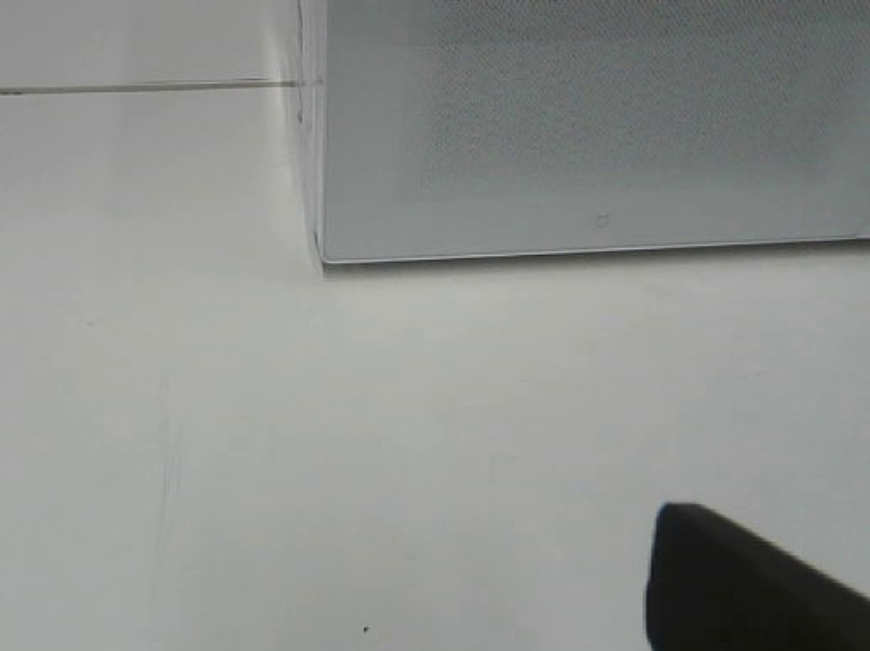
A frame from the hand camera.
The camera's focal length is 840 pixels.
1. Please say distance from gripper finger tip until the white microwave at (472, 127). Use millimeters.
approx 395 mm
